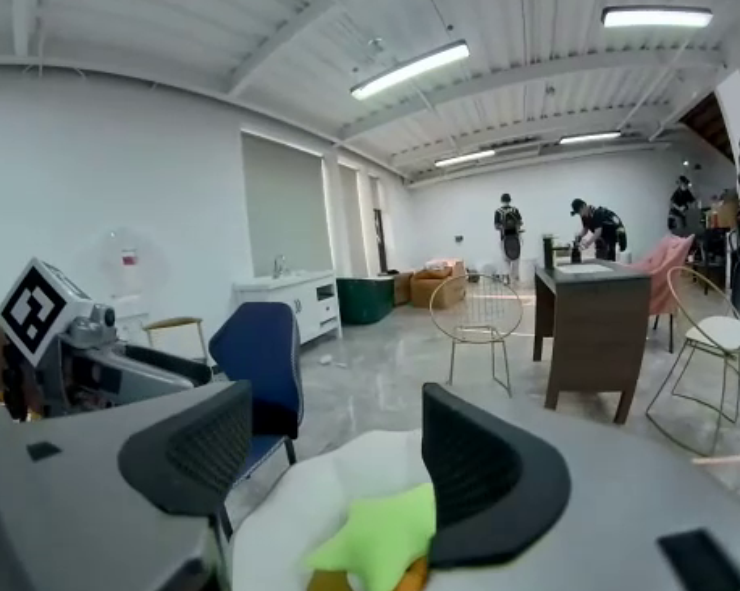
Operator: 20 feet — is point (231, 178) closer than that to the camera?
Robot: yes
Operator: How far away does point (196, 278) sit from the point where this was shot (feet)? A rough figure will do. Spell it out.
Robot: six feet
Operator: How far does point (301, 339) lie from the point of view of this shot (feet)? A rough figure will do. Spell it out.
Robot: seven feet
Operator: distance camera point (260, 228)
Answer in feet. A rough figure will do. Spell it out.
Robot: eight feet
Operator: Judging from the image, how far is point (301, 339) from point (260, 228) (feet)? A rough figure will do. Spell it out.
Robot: four feet
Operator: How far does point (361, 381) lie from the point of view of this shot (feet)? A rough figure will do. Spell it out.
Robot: six feet
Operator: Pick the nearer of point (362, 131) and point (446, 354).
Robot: point (446, 354)
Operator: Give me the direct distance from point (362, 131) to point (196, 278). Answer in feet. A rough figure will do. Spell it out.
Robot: nine feet
